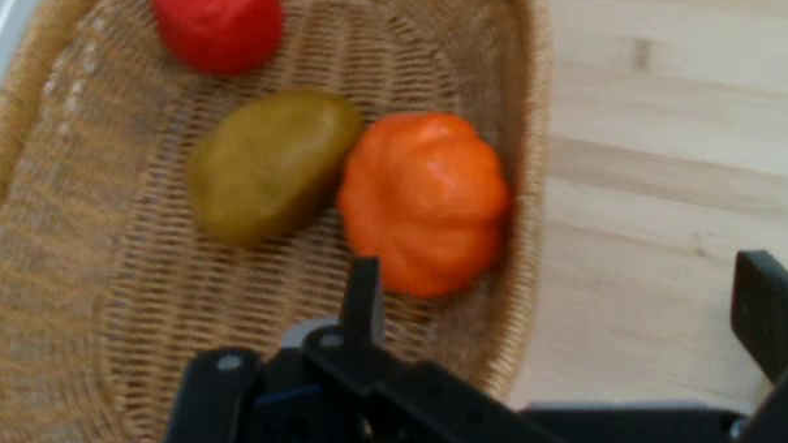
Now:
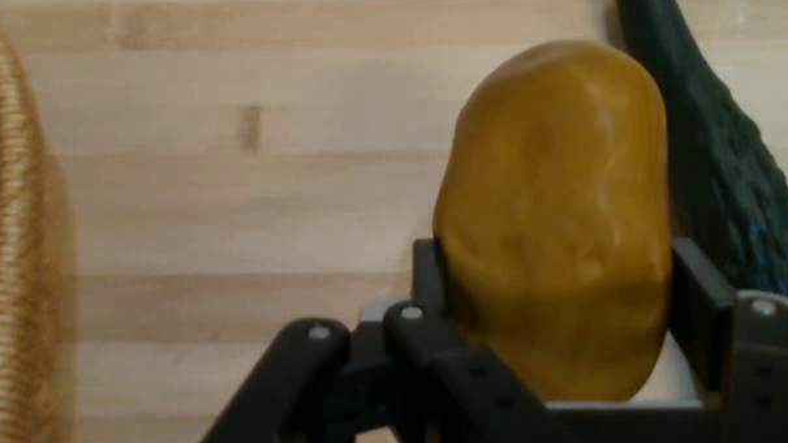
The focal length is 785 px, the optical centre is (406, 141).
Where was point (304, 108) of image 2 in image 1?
[683, 47]
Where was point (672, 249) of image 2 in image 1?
out of view
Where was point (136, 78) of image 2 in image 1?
[558, 9]
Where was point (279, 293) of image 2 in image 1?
[657, 165]
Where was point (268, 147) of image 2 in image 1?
[654, 69]
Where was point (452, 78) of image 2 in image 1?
out of view
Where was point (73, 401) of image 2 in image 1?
hidden
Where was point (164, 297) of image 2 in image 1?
[574, 153]
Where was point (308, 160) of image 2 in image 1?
[684, 82]
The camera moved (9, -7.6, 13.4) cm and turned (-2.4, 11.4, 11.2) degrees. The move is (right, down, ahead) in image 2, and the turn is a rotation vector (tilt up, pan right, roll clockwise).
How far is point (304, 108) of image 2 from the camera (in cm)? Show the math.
In image 1: (683, 47)
Lens distortion: small
Without the rotation = (683, 47) rotated by (2.4, -11.4, -11.2) degrees = (494, -17)
Parallax in x = 494 - 304 = 190 px
Pixels from centre = 494 - 406 = 88 px
Depth = (focal length · move right - pixels from centre · move ahead) / parallax = (785 · 9 - 88 · 13.4) / 190 = (7065 - 1179.2) / 190 = 5885.8 / 190 = 31.0 cm
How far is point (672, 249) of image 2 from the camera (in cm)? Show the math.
In image 1: out of view, so can't triangulate
Estimated depth ≈ 17.1 cm
